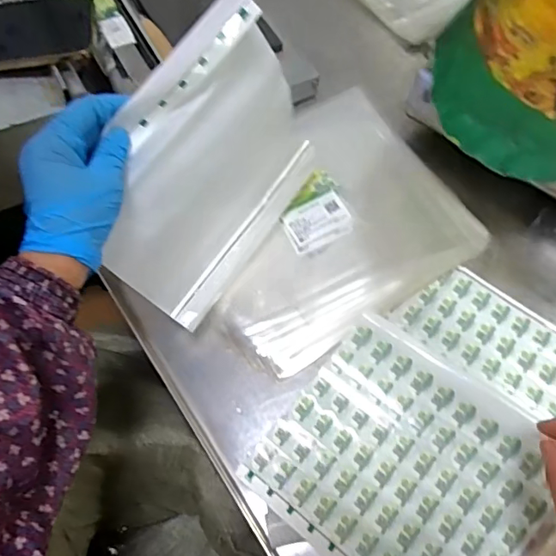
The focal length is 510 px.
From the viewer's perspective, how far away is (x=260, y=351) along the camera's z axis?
0.477 meters

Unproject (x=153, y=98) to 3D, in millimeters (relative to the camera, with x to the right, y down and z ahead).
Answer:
(-92, -131, 379)

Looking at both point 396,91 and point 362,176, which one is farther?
point 396,91

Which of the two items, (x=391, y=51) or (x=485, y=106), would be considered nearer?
(x=485, y=106)

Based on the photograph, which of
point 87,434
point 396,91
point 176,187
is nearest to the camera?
point 87,434

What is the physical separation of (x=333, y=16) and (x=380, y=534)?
2.000 feet

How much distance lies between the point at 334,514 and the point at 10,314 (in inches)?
11.23

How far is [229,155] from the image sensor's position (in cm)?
42.9

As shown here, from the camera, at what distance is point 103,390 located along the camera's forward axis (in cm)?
53.3

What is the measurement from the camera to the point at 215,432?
0.457m

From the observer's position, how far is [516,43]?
495mm

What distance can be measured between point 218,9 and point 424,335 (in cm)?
32.5

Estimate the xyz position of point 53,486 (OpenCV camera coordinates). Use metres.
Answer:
(-0.155, 0.145, 0.346)

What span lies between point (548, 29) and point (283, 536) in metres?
0.509

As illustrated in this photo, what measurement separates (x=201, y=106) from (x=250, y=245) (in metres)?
0.145

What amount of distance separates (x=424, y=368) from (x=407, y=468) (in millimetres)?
85

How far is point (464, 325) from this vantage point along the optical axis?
0.498m

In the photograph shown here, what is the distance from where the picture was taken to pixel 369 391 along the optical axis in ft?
1.466

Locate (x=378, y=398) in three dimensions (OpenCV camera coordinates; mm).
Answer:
(86, 104, 444)

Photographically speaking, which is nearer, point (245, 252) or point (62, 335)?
point (62, 335)

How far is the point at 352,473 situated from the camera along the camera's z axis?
42.1 centimetres

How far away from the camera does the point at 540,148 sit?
0.449m

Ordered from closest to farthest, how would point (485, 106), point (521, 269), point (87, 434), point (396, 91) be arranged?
point (87, 434), point (485, 106), point (521, 269), point (396, 91)
